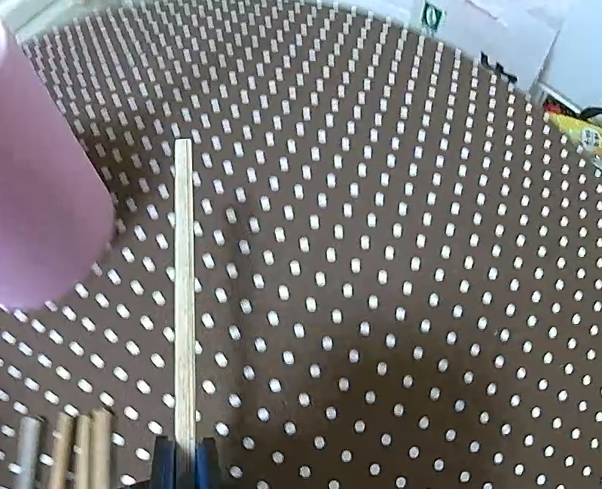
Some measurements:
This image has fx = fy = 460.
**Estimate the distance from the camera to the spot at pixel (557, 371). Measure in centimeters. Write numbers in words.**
Seventeen centimetres.

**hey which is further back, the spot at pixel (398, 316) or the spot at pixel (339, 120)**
The spot at pixel (339, 120).

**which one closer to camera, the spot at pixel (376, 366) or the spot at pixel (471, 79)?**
The spot at pixel (376, 366).

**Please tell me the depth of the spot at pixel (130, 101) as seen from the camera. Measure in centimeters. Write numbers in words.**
Twenty-four centimetres.

